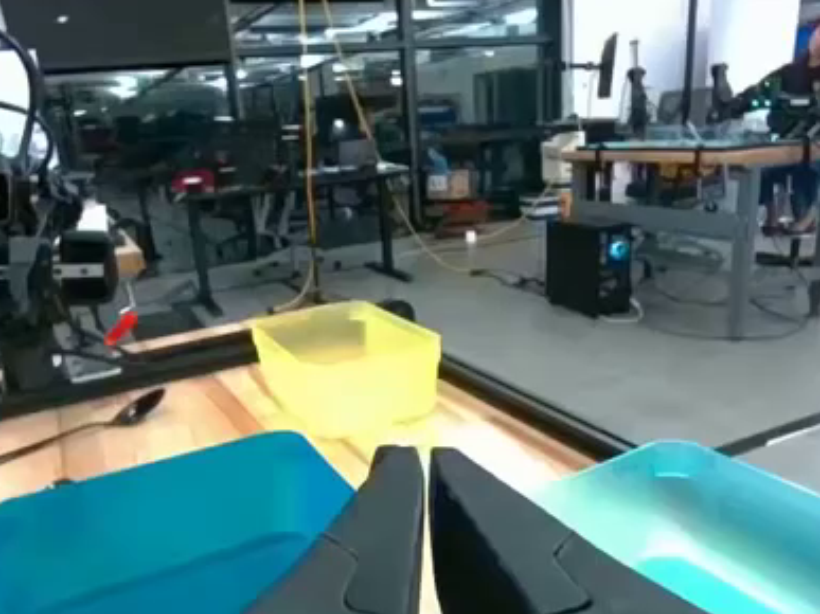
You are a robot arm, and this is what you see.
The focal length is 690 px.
What lateral and vertical jog brings the TCP onto the line toward the blue tray at pixel (753, 547) (centimetres)?
right by 18.4 cm / down by 15.2 cm
Along the approach direction, how far must the gripper still advance to reach the blue tray at pixel (753, 547) (centimetres)?
20.0 cm
